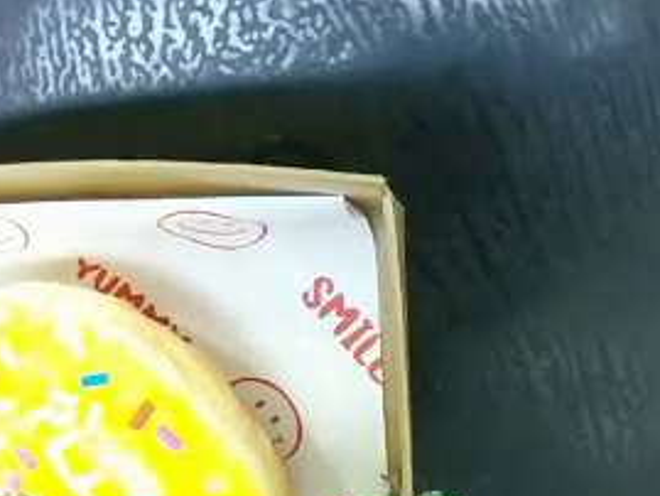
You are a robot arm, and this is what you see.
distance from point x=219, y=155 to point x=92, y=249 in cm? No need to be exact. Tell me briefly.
Roughly 4cm.
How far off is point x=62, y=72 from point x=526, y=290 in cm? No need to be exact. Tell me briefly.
Roughly 10cm in a straight line.
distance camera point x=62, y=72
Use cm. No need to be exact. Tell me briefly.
17cm, roughly.
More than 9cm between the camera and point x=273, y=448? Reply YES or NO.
YES.
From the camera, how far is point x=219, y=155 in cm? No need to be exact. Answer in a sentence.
Point x=219, y=155 sits about 17cm away.
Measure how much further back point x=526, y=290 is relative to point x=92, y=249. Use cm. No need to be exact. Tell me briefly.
3cm behind.
